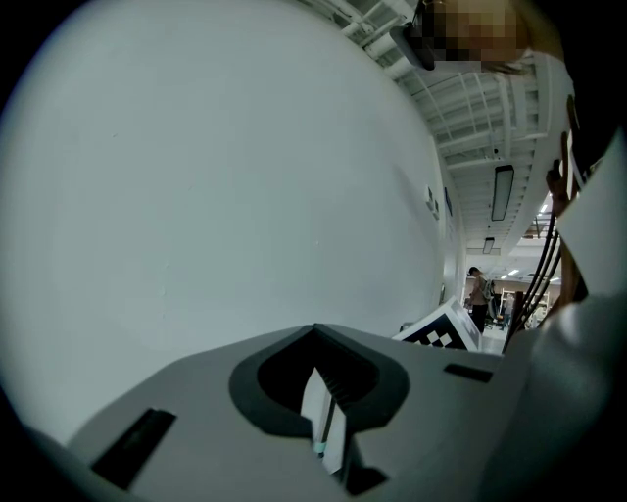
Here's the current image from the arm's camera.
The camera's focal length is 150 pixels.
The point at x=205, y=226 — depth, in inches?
about 4.7 in
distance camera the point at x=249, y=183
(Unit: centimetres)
about 14.2 cm
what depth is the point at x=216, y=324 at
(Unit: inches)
about 4.8 in
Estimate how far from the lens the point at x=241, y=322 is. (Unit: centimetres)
about 13.6 cm
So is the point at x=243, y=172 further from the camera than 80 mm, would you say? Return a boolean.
true
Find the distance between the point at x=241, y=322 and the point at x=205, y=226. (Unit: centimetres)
about 10.1 cm
